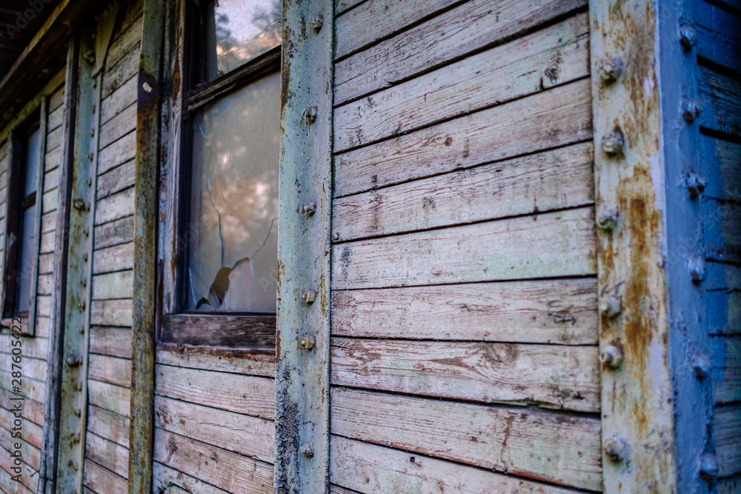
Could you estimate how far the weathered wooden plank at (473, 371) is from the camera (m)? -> 1.56 metres
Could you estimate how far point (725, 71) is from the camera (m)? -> 1.49 metres
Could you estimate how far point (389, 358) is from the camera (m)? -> 1.72 metres
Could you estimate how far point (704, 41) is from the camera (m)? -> 1.46 metres
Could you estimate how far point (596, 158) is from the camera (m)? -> 1.41 metres
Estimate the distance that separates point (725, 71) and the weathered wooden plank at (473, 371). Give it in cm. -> 85 centimetres
